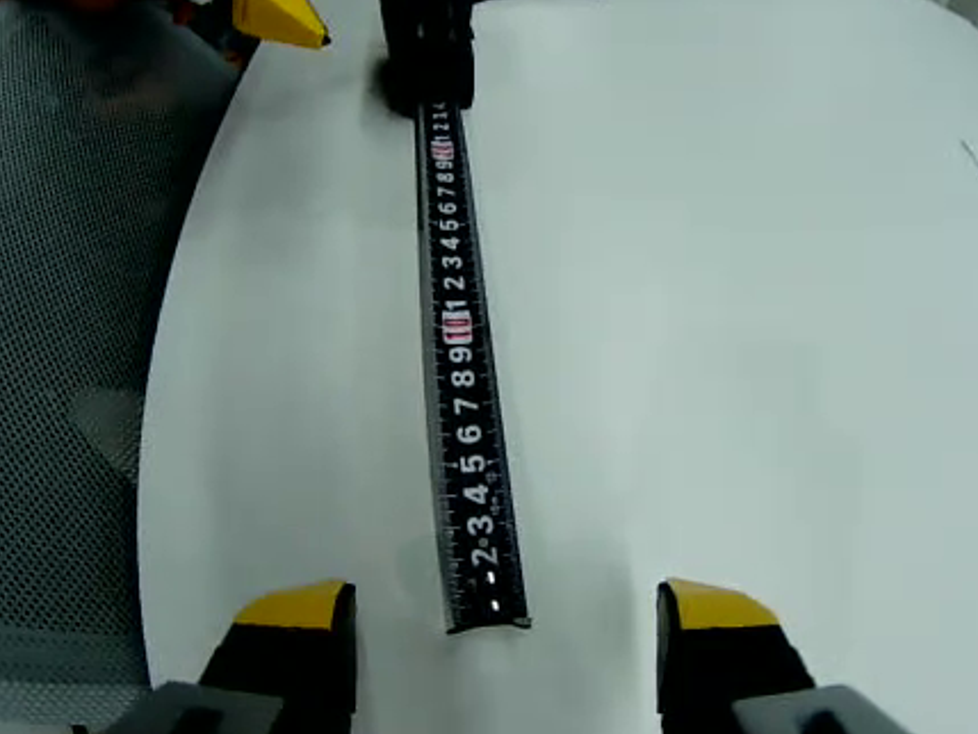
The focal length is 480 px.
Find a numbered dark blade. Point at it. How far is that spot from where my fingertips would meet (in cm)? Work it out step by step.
Where the fingertips would meet: at (525, 579), depth ≈ 12.5 cm
Numbered dark blade: at (463, 411), depth ≈ 15.9 cm
Ahead = object depth − fingertip depth = 15.9 − 12.5 = 3.4 cm
Right of the fingertips ≈ -2.0 cm
Down from the fingertips ≈ -4.4 cm
Distance = √(ahead² + right² + down²) = √(3.4² + (-2.0)² + (-4.4)²) = 5.9 cm
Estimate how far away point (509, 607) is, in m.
0.131
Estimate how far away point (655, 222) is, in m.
0.204
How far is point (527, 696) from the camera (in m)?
0.133
